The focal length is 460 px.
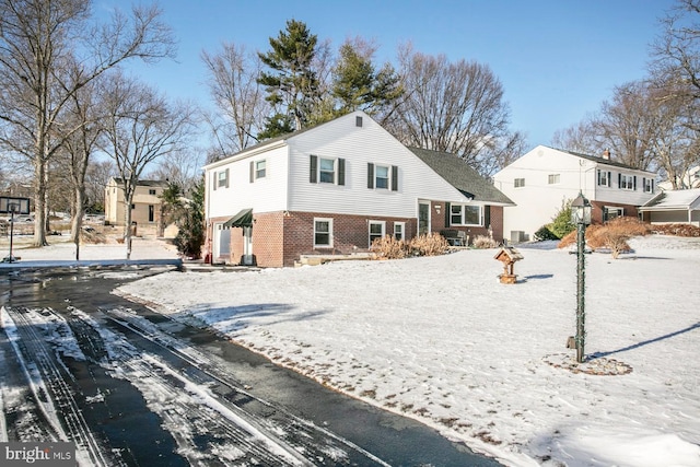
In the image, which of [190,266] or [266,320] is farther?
[190,266]

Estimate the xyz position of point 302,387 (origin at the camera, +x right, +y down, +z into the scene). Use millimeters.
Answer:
(-550, 1784, 5305)

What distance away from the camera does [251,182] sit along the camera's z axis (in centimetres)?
2152

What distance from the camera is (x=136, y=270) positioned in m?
19.2

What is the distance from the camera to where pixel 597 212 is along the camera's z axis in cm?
3494

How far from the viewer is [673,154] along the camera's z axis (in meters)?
41.3

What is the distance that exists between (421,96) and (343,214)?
2628 centimetres

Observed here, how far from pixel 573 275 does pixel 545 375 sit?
341 inches

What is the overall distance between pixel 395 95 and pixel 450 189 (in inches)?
561

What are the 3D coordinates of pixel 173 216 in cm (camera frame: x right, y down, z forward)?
(-1255, -124, 3259)

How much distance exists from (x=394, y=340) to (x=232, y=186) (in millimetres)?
17938

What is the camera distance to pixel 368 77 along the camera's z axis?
36250 mm

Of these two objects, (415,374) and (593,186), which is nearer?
(415,374)

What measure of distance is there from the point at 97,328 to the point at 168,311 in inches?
75.5

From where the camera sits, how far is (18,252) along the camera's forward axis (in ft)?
90.6

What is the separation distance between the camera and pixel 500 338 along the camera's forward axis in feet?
23.5

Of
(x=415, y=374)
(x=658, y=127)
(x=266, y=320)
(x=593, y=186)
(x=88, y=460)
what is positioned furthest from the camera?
(x=658, y=127)

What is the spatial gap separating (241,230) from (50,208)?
4849 centimetres

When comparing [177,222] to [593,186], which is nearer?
[177,222]

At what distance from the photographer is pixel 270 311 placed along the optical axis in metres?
9.62

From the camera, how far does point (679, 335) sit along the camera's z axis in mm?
7109

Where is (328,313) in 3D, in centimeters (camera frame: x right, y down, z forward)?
(-43, 163, 934)

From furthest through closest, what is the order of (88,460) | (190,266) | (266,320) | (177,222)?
1. (177,222)
2. (190,266)
3. (266,320)
4. (88,460)
